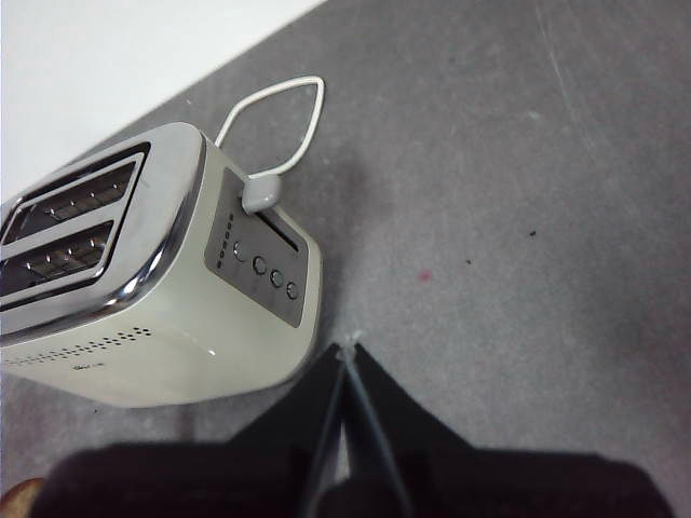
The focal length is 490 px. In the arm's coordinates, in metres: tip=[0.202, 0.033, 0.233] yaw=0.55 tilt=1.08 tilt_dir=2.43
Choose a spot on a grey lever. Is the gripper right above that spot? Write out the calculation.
Grey lever: at (261, 193)
Going straight down, the gripper lands at: (528, 493)
Gap right in the image ≈ -0.112 m
Gap up in the image ≈ 0.171 m
Image right, in the arm's axes = (cos(yaw), sin(yaw)) = (cos(0.55), sin(0.55)) = (0.853, 0.523)
Image up, in the arm's axes = (-sin(yaw), cos(yaw)) = (-0.523, 0.853)
Move = gap right * image right + gap up * image up = -0.112 * (0.853, 0.523) + 0.171 * (-0.523, 0.853) = (-0.185, 0.087) m
Goal = tip + move = (0.202, 0.033) + (-0.185, 0.087) = (0.017, 0.120) m
Distance to move = sqrt((-0.185)^2 + 0.087^2) = 0.204 m
Lined up (within 0.02 m)? 0.204 >= 0.02, so no
